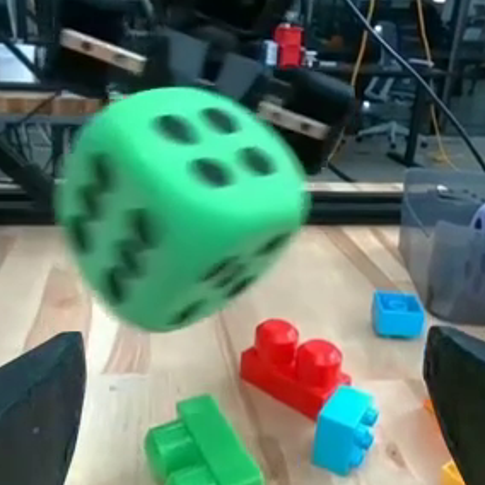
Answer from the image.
Q: In the real world, how long is the blue brick at pixel (347, 427)?
A: Based on the photo, the length of the blue brick at pixel (347, 427) is estimated at 4.6 centimeters.
Q: When you look at this picture and think about how far things are from the camera, which would you say is nearer, the green brick at pixel (205, 463) or the red brick at pixel (286, 364)?
A: In the comparison between the green brick at pixel (205, 463) and the red brick at pixel (286, 364), the closer to the camera is the green brick.
Q: How wide is the blue brick at pixel (347, 427), for grasping purposes?
A: A gripper closing on the blue brick at pixel (347, 427) needs an opening of about 3.0 centimeters.
Q: How far is the blue brick at pixel (347, 427) from the green brick at pixel (205, 463)?
A: The distance of the blue brick at pixel (347, 427) from the green brick at pixel (205, 463) is about 7.4 centimeters.
Q: what is distance of the blue brick at pixel (347, 427) to the camera
A: The z-distance from the camera to the blue brick at pixel (347, 427) is 27.5 centimeters.
